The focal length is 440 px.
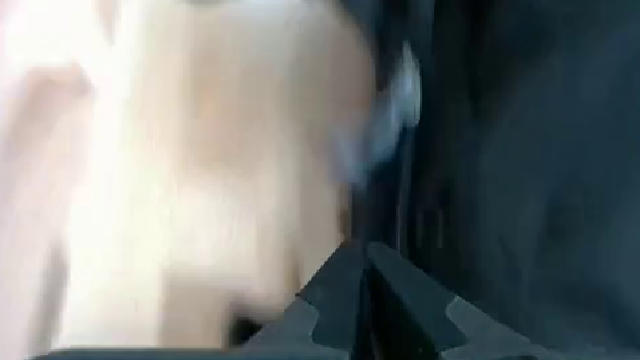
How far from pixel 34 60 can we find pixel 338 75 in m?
0.164

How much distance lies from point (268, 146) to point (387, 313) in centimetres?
17.4

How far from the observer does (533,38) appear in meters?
0.238

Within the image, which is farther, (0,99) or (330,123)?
(330,123)

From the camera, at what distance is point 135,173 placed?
8.56 inches

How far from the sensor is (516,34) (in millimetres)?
240

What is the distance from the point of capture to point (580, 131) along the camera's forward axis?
0.749 ft

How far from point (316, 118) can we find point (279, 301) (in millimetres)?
108

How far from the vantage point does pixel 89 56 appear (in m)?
0.227

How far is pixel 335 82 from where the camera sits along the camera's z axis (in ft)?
0.893

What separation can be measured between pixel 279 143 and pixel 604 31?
18.8 cm

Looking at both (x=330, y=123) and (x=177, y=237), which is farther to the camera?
(x=330, y=123)

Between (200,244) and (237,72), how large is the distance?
101 millimetres

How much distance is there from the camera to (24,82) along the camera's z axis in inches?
8.40

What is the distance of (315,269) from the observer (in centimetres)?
23.1

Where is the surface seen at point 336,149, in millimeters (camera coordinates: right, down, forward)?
(10, -18, 258)

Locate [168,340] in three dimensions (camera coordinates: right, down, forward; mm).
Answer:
(-70, 74, 199)

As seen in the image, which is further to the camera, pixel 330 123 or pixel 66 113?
pixel 330 123

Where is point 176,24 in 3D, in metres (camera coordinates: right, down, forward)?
(-0.082, -0.088, 0.249)

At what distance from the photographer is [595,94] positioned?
0.760ft
